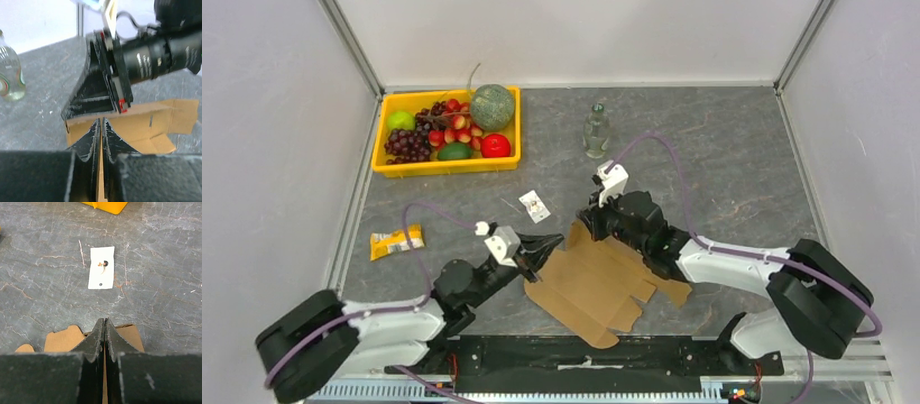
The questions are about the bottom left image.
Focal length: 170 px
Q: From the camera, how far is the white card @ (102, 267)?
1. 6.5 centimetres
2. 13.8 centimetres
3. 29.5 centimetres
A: 3. 29.5 centimetres
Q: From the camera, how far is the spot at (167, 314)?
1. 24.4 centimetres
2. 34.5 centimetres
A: 1. 24.4 centimetres
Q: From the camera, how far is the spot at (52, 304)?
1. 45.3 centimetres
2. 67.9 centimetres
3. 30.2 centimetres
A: 3. 30.2 centimetres
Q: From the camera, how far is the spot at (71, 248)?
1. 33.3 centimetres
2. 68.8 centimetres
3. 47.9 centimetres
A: 1. 33.3 centimetres
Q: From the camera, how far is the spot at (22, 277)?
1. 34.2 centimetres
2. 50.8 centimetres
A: 1. 34.2 centimetres
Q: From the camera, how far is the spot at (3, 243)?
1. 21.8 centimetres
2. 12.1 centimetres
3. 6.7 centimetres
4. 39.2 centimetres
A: 4. 39.2 centimetres
